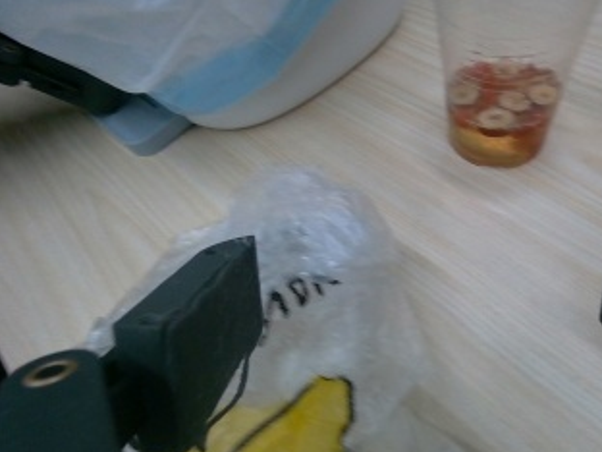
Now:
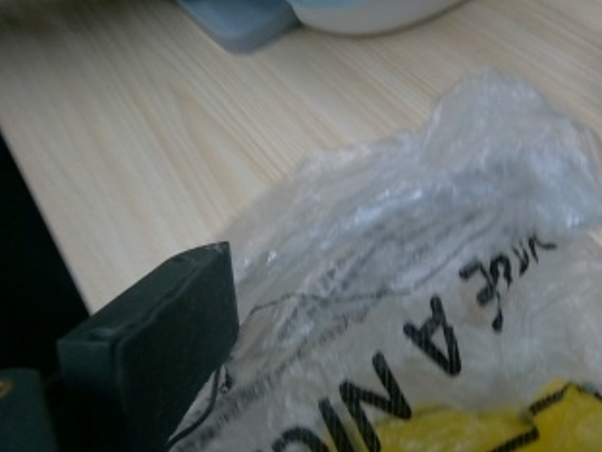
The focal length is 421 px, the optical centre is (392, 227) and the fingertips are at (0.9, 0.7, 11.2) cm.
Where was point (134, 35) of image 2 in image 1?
[59, 151]
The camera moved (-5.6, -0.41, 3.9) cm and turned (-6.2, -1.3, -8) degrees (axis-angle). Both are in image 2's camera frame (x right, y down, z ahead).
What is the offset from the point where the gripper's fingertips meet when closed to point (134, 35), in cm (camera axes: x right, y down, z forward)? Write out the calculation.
Same point in image 1: (59, 151)
Lens distortion: small
With the camera's turn undone = (59, 151) rotated by (6.2, 1.3, 8) degrees = (81, 59)
Disparity in x = 81 - 134 = -53 px
Pixels from centre = 81 - 392 = -311 px
Depth = (focal length * move right - pixels from centre * move ahead) / disparity = (421 * (-5.6) - (-311) * 3.9) / (-53) = (-2357.6 - (-1212.9)) / (-53) = -1144.7 / (-53) = 21.6 cm
Right of the camera ≈ -13.4 cm
Down from the camera ≈ -10.0 cm
From the fingertips = (right, down, depth) - fingertips = (-13.4, -10.0, 21.6) - (0.9, 0.7, 11.2) = (-14.3, -10.7, 10.4) cm
Between the fingers? no
